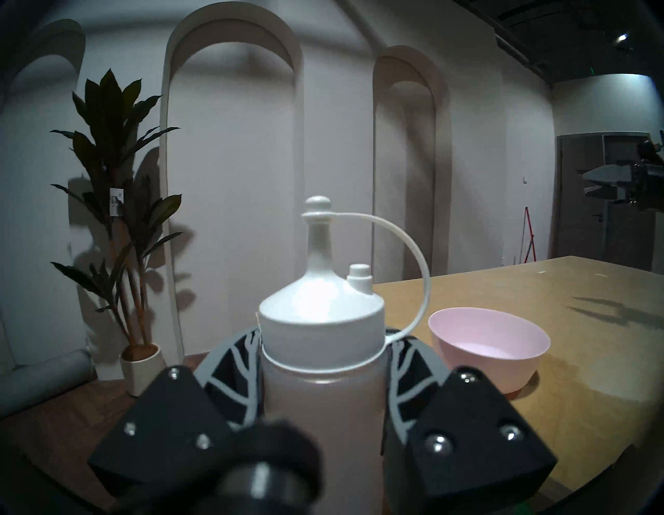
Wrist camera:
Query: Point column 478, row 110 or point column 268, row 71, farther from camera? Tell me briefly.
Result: Point column 478, row 110 is more distant.
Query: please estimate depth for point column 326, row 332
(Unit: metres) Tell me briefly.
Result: Close to 0.08m.
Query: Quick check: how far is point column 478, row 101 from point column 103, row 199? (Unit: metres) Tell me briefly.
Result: approx 2.86m
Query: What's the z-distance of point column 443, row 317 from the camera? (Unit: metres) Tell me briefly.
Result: Point column 443, row 317 sits about 0.28m away.
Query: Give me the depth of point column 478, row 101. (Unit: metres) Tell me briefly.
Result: Close to 2.06m.
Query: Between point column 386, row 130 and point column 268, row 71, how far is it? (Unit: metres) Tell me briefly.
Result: About 0.97m.
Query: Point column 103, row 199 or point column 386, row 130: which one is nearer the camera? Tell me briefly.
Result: That would be point column 103, row 199.
